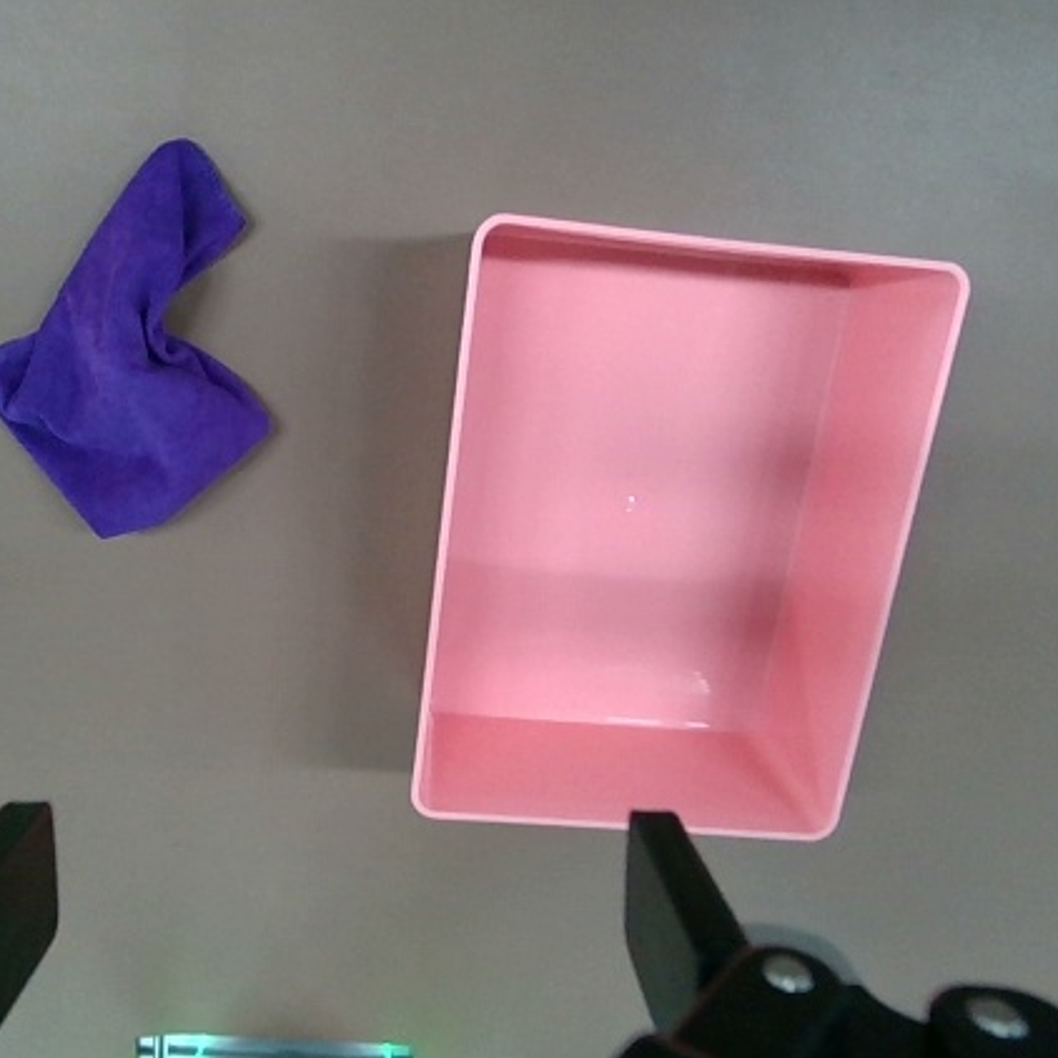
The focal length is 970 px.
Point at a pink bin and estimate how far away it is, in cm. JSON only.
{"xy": [695, 419], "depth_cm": 57.5}
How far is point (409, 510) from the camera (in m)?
0.587
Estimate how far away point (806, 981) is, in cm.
10.1
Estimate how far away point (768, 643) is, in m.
0.616
